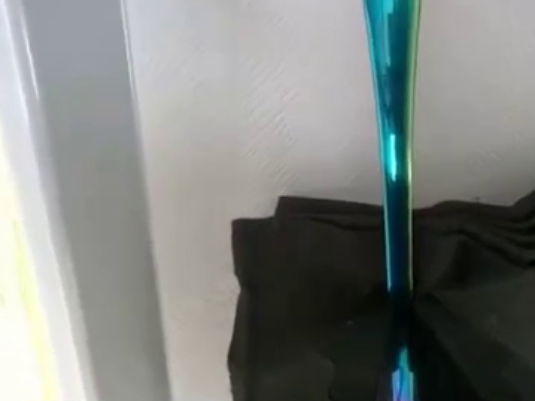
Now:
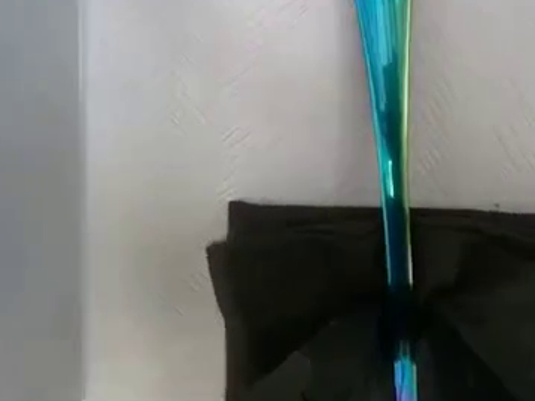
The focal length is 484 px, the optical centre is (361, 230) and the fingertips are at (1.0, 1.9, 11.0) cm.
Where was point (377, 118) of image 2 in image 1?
[378, 83]
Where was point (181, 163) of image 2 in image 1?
[219, 152]
